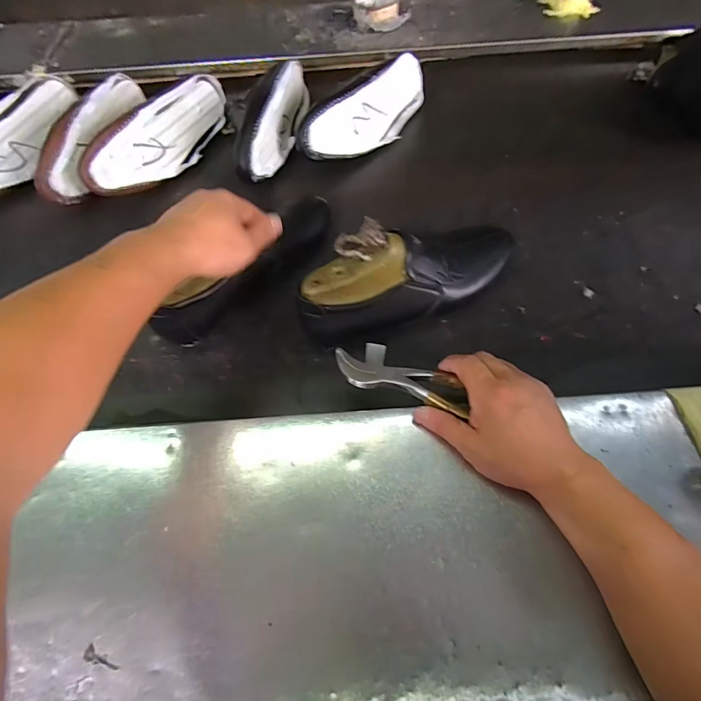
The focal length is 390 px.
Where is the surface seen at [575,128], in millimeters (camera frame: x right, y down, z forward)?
(372, -367, 644)

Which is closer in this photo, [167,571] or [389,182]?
[167,571]

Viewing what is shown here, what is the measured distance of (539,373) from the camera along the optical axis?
43.8 cm

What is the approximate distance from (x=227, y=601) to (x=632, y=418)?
0.387 meters

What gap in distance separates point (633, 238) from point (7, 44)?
1203 mm

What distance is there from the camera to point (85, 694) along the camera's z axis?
0.283 meters

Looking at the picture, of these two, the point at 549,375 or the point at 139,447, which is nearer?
the point at 139,447

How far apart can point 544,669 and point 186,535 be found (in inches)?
11.42

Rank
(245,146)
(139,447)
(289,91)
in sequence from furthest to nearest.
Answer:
1. (289,91)
2. (245,146)
3. (139,447)

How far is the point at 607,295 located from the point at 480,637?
39.2cm

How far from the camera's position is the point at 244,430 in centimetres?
36.6

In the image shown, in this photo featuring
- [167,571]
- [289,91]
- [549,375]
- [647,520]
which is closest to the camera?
[647,520]

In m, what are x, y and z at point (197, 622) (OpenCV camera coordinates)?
(-0.118, 0.209, 0.301)

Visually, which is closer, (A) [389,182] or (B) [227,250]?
(B) [227,250]

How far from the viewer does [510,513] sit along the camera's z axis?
32.4cm

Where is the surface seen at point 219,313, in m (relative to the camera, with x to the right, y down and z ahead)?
(-0.161, -0.046, 0.479)

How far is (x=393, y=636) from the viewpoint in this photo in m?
0.293

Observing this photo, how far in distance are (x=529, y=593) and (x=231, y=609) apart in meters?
0.231

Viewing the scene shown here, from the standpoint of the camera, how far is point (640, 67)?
681 mm

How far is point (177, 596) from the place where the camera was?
0.308 meters

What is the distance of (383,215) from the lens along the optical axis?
58.2 centimetres

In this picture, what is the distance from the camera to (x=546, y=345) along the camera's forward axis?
1.462ft

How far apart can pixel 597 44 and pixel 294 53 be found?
1.875ft
